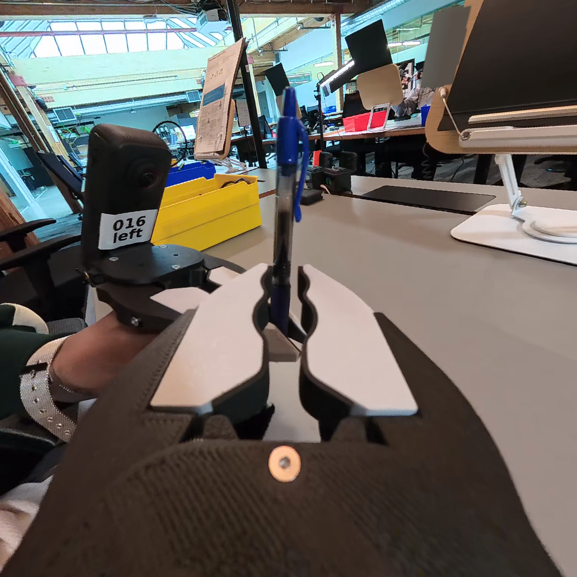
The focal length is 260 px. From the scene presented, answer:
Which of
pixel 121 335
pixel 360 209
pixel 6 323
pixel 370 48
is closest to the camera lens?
pixel 121 335

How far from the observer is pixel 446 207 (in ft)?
1.64

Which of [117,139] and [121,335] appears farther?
[121,335]

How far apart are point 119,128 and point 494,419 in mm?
304

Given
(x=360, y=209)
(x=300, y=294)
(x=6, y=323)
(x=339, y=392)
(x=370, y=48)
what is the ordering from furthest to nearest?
1. (x=370, y=48)
2. (x=360, y=209)
3. (x=6, y=323)
4. (x=300, y=294)
5. (x=339, y=392)

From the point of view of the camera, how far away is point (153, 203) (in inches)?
7.42

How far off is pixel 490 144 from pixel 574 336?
8.75 inches

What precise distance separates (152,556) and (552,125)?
417 mm

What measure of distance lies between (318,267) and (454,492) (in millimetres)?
352

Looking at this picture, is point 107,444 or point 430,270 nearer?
point 107,444

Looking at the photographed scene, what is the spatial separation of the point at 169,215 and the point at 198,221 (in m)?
0.05

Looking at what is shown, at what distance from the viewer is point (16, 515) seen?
0.21 meters

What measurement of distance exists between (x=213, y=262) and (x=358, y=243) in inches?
11.32

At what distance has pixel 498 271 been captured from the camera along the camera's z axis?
0.32 m

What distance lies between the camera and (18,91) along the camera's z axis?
4.26 metres

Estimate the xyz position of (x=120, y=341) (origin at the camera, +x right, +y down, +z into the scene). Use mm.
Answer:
(-113, 35, 177)

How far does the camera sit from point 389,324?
0.300 ft

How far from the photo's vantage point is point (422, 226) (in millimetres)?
451

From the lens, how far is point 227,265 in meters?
0.21

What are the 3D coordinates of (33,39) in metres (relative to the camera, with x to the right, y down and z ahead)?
(-4.291, -4.214, 4.278)

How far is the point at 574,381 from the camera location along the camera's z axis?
0.644 ft

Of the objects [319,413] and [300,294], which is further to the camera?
[300,294]

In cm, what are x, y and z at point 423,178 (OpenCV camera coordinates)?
(91.9, -75.0, 177.5)
